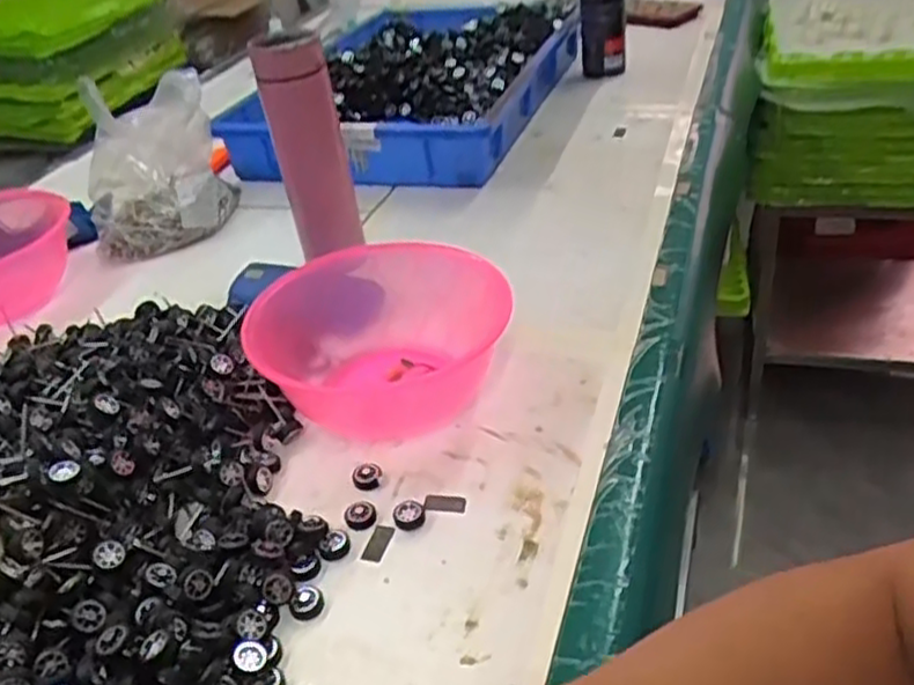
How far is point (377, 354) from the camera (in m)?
0.608
